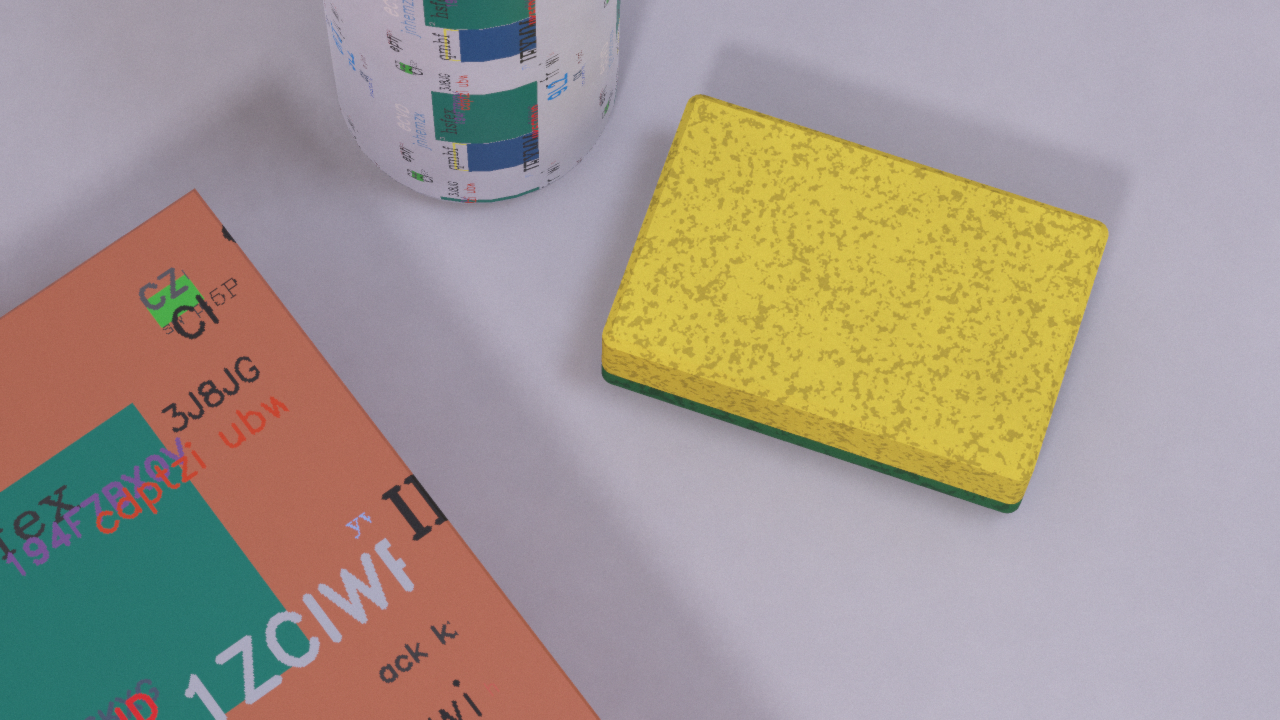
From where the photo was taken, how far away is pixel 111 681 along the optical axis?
0.724 metres

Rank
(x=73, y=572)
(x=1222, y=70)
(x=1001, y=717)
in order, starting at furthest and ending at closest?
1. (x=1222, y=70)
2. (x=1001, y=717)
3. (x=73, y=572)

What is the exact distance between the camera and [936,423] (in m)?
0.776

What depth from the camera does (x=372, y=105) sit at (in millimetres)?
784

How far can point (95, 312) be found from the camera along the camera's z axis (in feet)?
2.465

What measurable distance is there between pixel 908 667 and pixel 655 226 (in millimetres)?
113

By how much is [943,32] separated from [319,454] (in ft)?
0.642

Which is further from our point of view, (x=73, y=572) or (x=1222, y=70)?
(x=1222, y=70)

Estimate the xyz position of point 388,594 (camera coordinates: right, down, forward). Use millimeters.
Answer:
(-52, 49, 731)

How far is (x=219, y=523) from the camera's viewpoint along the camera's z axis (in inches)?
28.97

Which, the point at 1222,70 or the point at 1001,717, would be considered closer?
the point at 1001,717

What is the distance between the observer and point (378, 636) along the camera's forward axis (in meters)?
0.728

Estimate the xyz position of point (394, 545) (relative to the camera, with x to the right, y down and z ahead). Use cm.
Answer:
(-5.1, 3.9, 73.5)

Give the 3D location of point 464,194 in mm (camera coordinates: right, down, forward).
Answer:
(-40, -38, 811)

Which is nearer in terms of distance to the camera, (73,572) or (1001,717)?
(73,572)

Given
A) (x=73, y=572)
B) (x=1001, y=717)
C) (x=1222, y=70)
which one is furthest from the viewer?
(x=1222, y=70)

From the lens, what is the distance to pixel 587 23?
0.754 metres

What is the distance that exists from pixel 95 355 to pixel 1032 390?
205mm

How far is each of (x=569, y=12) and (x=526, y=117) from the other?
0.043 m

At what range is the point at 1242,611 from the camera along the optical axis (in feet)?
2.595

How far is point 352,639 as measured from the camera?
2.388ft

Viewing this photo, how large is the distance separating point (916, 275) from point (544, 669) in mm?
131

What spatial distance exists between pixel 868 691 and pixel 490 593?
0.100m
